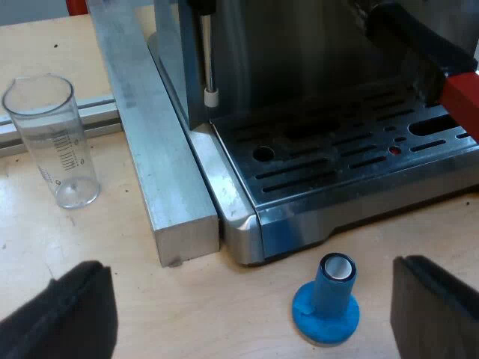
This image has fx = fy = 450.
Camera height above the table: 0.33 m
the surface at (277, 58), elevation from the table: 0.11 m
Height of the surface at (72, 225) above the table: 0.00 m
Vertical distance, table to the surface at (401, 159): 0.06 m
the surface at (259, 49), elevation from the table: 0.12 m
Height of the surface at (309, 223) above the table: 0.04 m
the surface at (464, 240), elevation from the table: 0.00 m
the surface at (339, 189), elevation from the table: 0.05 m
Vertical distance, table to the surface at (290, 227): 0.04 m
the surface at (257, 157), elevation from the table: 0.05 m
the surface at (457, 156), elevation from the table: 0.05 m
